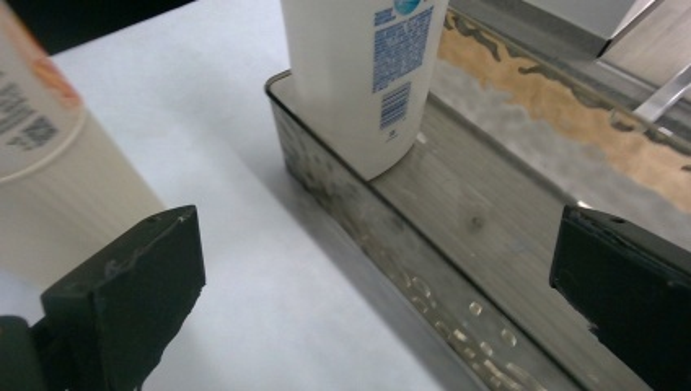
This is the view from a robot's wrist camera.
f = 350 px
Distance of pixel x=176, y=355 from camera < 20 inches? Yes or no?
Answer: yes
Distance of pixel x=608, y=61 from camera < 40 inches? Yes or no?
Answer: no
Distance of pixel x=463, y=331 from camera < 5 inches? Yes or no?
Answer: no
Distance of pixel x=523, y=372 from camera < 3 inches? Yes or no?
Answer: no
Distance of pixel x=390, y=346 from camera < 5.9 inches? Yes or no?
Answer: no
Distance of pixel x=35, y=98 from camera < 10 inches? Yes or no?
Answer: yes
